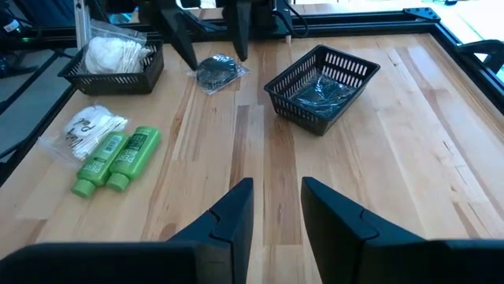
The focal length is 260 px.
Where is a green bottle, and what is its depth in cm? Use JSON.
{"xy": [128, 165], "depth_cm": 32.9}
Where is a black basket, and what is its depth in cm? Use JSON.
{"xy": [349, 69], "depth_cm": 42.4}
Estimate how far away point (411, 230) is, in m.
0.278
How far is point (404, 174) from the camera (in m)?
0.325
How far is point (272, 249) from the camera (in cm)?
27.3
